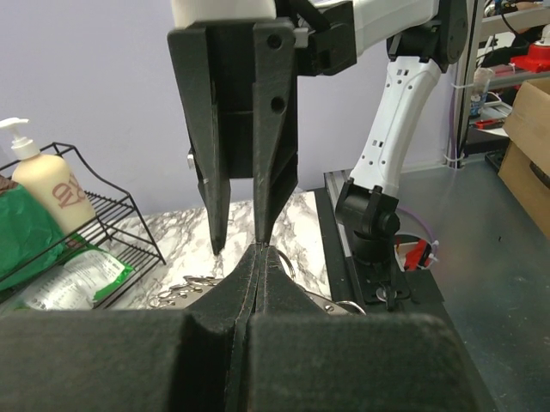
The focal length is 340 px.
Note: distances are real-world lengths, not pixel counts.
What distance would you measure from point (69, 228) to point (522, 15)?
3.202 feet

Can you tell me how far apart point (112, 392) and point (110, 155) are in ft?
2.86

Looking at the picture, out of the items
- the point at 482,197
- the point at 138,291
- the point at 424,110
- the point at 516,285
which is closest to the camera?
the point at 516,285

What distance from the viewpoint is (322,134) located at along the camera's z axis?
782 millimetres

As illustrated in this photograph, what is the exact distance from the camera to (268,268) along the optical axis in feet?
0.37

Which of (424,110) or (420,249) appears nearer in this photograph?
(420,249)

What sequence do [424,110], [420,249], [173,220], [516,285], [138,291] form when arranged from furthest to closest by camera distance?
[173,220]
[424,110]
[138,291]
[420,249]
[516,285]

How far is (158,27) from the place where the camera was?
64.5 centimetres

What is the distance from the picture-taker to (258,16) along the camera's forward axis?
0.624 ft

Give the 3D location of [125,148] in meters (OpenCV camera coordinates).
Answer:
(-0.357, -0.144, 0.789)

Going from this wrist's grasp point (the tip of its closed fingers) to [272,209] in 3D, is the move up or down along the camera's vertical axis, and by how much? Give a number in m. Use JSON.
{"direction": "up", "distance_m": 0.019}

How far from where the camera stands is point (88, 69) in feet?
2.26

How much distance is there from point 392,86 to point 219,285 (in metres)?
0.46

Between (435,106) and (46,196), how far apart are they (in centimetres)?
75.7

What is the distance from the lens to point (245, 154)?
0.23 metres

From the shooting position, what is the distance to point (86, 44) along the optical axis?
0.66m

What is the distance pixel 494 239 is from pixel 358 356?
651mm

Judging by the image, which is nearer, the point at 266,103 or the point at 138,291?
the point at 266,103

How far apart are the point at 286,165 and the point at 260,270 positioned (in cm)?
12.2

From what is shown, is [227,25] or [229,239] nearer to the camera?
[227,25]

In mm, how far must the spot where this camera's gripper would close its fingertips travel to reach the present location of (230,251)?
534

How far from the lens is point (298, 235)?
674 millimetres

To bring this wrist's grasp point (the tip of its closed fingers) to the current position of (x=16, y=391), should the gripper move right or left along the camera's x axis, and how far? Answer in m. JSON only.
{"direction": "left", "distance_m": 0.016}

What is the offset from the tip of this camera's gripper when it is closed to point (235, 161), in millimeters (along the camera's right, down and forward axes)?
(-22, -52, 83)

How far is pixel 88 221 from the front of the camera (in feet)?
1.82

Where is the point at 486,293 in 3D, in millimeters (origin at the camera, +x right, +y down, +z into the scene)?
(307, 123, 489)

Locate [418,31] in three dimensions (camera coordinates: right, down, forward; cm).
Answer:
(18.4, -23.4, 43.5)
